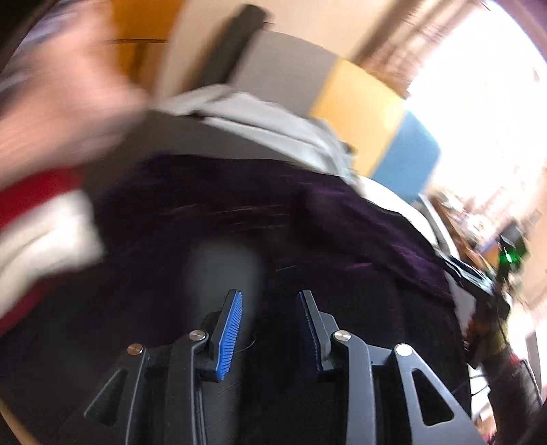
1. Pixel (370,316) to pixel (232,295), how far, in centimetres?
16.9 centimetres
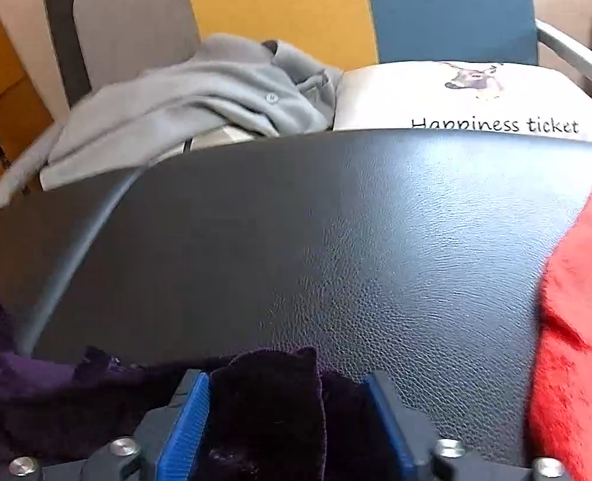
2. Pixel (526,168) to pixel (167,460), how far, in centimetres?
27.4 centimetres
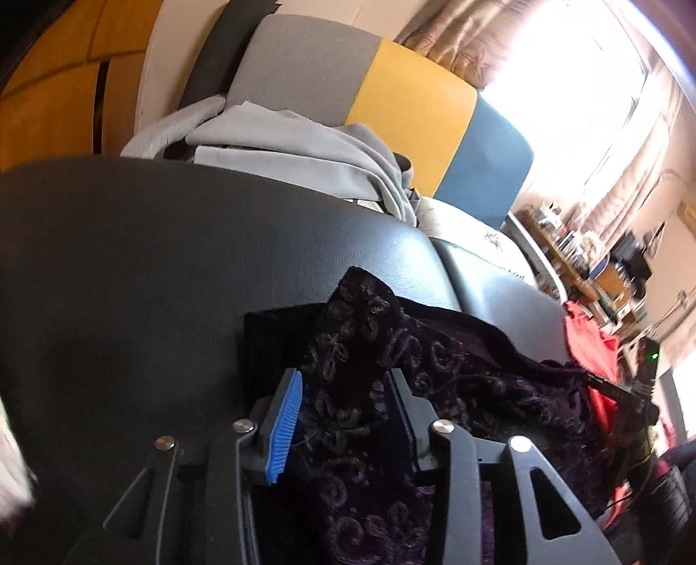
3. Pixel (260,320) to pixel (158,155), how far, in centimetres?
44.1 centimetres
